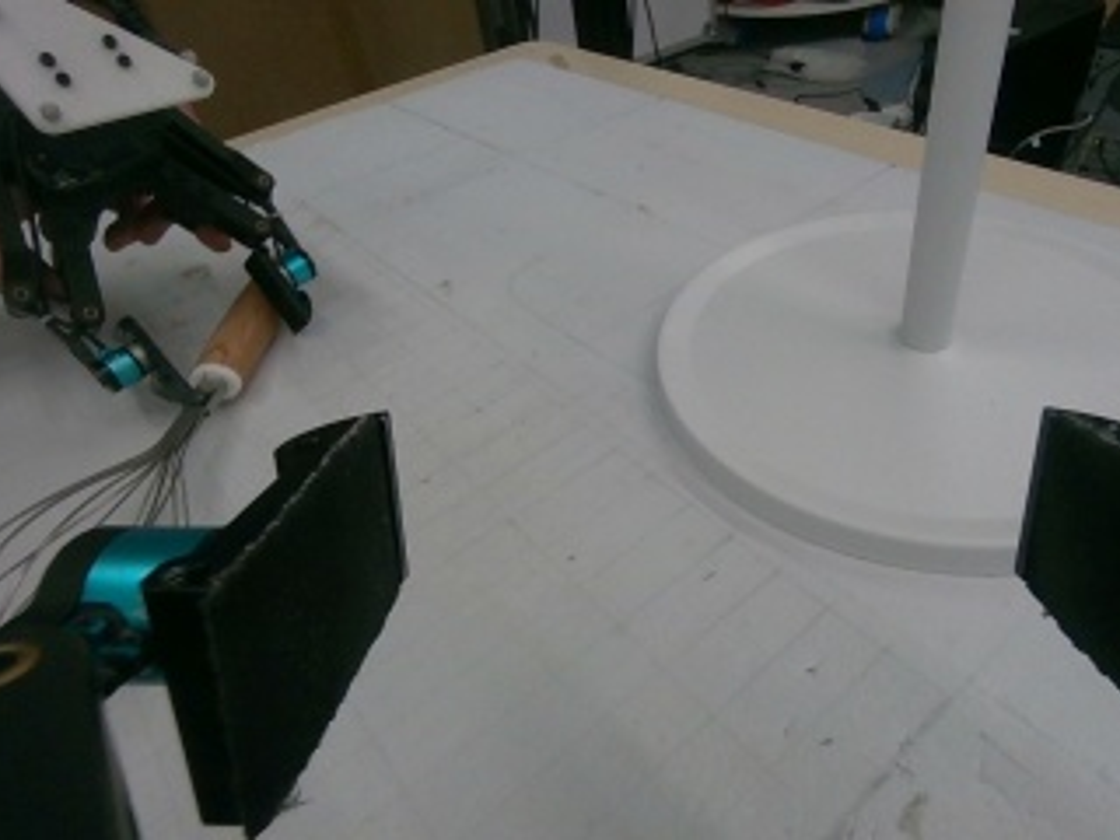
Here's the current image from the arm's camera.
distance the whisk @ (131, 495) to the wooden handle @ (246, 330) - 0.09 m
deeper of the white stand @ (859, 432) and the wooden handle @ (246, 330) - the wooden handle
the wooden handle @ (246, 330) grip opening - 0.02 m
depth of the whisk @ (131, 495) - 0.29 m
